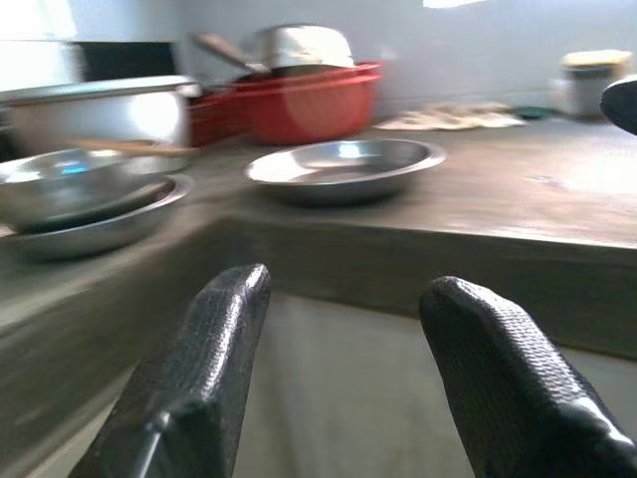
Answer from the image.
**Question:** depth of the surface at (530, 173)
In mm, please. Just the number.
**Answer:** 377

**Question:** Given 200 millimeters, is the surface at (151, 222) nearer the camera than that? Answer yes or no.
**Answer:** no

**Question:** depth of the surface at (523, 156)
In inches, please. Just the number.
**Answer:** 17.2

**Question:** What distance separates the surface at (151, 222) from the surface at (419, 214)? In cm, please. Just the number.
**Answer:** 20.9

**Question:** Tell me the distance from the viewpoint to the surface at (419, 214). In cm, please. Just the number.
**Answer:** 31.1

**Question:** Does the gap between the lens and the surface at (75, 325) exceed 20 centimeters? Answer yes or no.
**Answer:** yes

